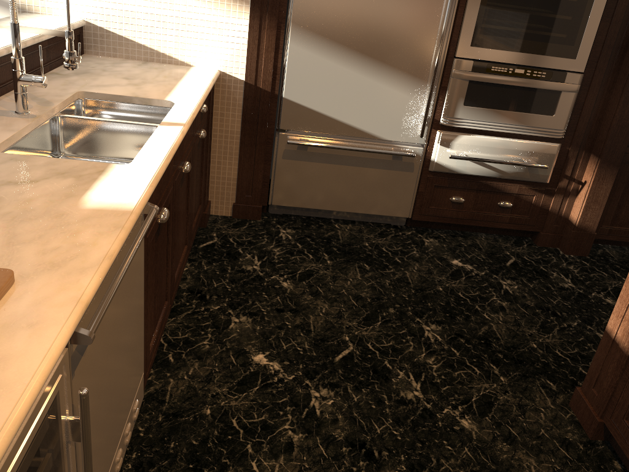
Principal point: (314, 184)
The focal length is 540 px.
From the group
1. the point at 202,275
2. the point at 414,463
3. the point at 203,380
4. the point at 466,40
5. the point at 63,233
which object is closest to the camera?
the point at 63,233

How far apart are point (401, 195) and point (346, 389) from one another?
149cm

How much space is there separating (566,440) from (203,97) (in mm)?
2058

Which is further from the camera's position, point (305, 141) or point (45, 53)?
point (305, 141)

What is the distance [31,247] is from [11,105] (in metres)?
1.09

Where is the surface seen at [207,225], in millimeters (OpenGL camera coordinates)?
(-639, -246, -3251)

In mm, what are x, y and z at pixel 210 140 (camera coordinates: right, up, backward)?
(-599, 255, -3122)

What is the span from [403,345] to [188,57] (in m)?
1.88

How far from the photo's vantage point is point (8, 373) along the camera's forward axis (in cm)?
86

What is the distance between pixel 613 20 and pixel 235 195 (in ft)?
7.80

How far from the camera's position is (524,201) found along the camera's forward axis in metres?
3.45

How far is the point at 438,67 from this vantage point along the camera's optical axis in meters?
3.07

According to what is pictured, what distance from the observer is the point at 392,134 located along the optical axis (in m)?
3.22

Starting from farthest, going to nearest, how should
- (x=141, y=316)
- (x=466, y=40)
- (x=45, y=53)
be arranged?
(x=466, y=40)
(x=45, y=53)
(x=141, y=316)

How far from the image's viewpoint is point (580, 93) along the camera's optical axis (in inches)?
125

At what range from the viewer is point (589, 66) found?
3.11m

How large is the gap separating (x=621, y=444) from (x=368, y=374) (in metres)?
0.94

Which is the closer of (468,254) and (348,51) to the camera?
(348,51)

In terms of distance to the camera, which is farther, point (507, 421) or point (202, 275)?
point (202, 275)

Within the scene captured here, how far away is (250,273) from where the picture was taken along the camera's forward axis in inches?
112

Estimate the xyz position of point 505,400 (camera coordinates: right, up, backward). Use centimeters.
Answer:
(78, -88, -222)

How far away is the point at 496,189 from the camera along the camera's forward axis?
11.1ft

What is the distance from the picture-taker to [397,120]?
319cm
